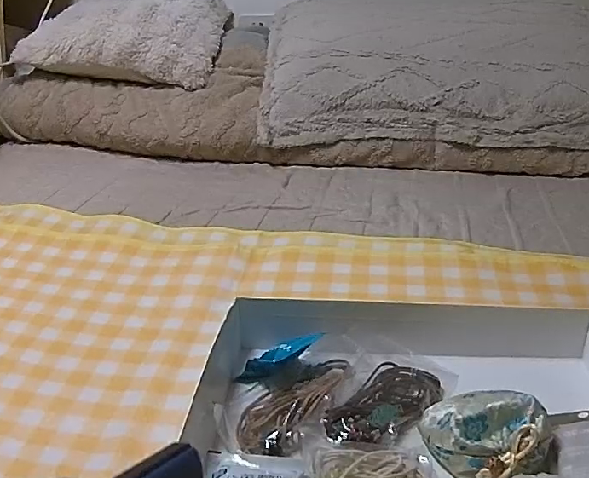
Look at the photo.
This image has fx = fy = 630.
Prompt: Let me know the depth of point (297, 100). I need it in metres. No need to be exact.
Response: 1.02 metres

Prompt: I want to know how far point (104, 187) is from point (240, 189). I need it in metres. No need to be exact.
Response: 0.21 metres

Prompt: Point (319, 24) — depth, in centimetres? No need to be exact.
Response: 115 centimetres

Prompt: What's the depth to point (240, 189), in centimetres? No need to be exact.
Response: 93 centimetres

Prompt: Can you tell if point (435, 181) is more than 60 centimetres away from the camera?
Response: Yes

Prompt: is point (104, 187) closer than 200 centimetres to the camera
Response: Yes

